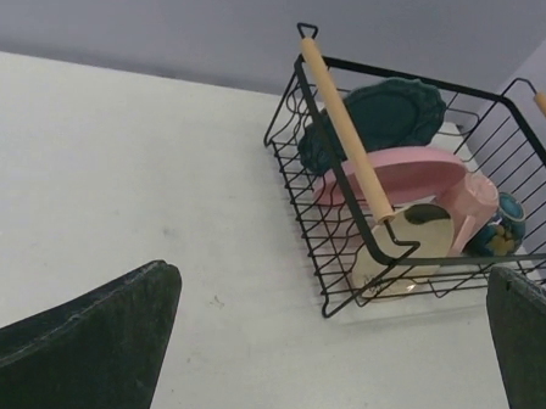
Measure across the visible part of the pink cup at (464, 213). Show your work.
True size ≈ 6.9 cm
Edge pixels: (443, 194), (480, 227)
Size in pixels = √((480 − 443)² + (227 − 194)²) = 50 px
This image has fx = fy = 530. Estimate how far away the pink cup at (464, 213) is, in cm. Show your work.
Distance from the camera = focal length × true size ÷ size in pixels = 530 × 6.9 ÷ 50 = 73.1 cm
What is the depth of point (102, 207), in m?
0.57
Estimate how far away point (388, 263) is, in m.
0.53
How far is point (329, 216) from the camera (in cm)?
73.0
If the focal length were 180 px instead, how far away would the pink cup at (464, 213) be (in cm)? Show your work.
Distance from the camera = focal length × true size ÷ size in pixels = 180 × 6.9 ÷ 50 = 24.8 cm
